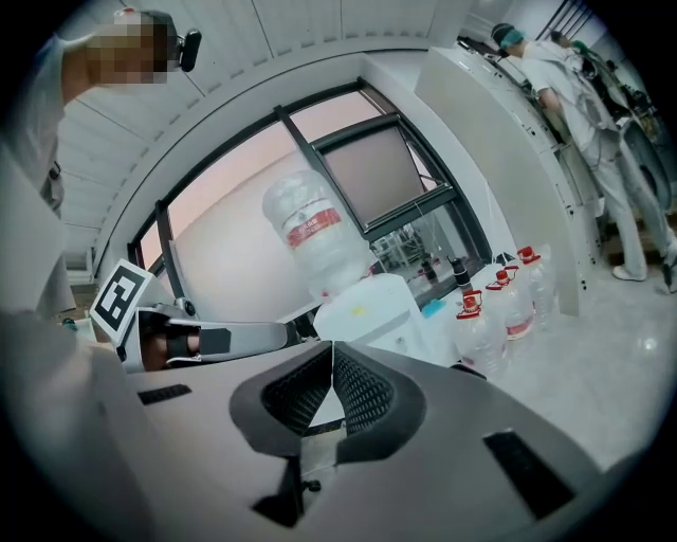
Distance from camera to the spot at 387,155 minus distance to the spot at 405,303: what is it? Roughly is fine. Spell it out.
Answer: Seventy-five centimetres.
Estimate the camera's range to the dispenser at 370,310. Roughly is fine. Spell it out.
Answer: Forty-four centimetres.
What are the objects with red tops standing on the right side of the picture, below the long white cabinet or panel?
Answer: They are clear plastic jugs.
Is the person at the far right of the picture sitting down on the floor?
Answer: No, that person is standing.
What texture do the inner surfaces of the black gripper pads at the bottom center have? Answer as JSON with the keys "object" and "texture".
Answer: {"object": "gripper pads", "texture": "raised grid of small bumps"}
